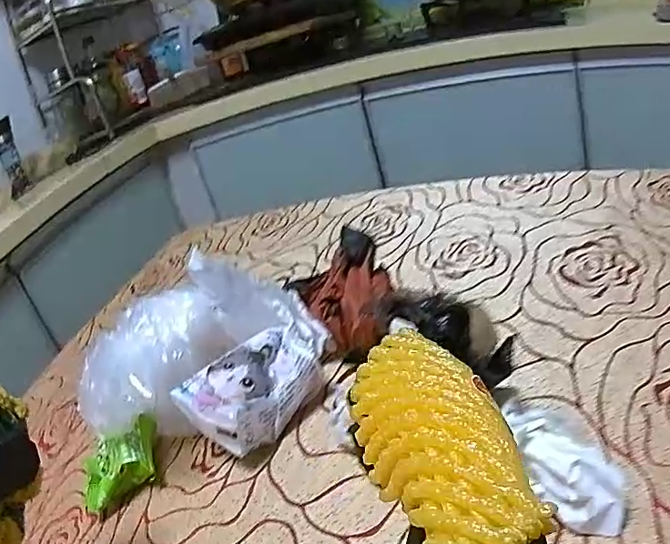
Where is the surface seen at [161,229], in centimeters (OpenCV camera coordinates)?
(-35.5, -9.7, 110.8)

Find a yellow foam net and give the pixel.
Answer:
(445, 458)

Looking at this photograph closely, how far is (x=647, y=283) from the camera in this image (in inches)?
12.08

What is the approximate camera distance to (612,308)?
0.297 meters

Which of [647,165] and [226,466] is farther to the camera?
[647,165]

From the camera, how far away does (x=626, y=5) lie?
1109 millimetres

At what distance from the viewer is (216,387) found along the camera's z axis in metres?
0.286

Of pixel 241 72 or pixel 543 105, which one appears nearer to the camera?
pixel 543 105

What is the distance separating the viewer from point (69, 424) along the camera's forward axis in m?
0.392

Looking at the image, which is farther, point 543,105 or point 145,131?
point 145,131

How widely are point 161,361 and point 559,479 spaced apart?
20.9 cm

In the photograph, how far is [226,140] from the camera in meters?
1.061

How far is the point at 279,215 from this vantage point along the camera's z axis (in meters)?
0.608

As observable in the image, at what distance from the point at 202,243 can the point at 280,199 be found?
47.1 centimetres

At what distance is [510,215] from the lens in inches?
17.70

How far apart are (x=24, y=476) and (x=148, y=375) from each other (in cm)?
10.9

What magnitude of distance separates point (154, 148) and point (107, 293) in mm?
324

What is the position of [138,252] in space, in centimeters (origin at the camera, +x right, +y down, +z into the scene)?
(-37.7, -5.1, 103.1)
